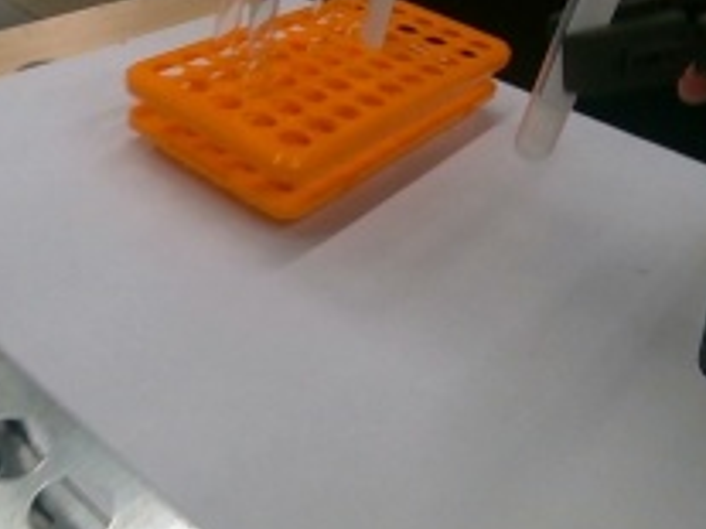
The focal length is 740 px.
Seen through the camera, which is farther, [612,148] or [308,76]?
[612,148]

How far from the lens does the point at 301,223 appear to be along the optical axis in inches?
15.25

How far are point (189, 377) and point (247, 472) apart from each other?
1.90 inches

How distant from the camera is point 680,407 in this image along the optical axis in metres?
0.339

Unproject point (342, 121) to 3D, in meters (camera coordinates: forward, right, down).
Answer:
(0.382, -0.006, -0.074)

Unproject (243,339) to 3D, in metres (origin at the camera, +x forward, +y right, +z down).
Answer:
(0.317, -0.048, 0.032)

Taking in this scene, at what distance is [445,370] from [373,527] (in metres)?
0.086

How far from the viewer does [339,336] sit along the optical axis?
1.084ft

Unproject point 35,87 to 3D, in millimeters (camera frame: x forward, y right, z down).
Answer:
(442, -201, -112)

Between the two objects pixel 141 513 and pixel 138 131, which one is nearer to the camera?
pixel 141 513

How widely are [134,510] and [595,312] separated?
0.272m

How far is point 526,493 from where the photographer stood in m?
0.288

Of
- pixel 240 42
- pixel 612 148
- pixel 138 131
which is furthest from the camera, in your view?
pixel 612 148

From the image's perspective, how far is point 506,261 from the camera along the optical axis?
398 mm

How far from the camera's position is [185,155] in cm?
38.4

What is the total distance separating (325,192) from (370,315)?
0.074 meters

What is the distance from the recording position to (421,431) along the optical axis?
29.9 centimetres

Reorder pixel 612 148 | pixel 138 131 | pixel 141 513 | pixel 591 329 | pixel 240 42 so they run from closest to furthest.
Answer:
1. pixel 141 513
2. pixel 591 329
3. pixel 138 131
4. pixel 240 42
5. pixel 612 148

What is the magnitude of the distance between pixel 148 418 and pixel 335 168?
0.173 m

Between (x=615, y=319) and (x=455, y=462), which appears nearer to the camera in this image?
(x=455, y=462)

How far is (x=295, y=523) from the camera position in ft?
0.840

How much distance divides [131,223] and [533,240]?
21.5cm

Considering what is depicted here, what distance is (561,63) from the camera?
271mm
